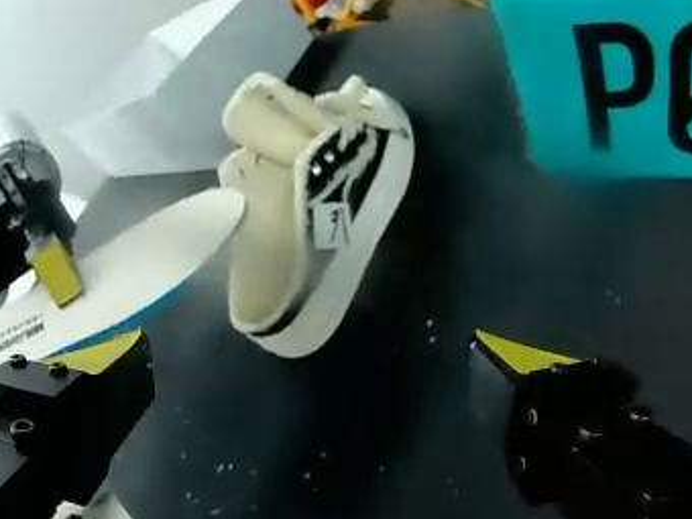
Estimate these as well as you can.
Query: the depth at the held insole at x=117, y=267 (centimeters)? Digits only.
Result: 24.3
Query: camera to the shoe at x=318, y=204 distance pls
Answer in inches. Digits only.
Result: 11.7
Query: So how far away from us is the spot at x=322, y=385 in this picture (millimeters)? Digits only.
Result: 300
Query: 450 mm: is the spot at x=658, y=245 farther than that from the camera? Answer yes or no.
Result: No.
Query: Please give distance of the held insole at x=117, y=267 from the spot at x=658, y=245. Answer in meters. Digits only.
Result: 0.347
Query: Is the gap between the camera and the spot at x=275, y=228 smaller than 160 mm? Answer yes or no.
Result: No.
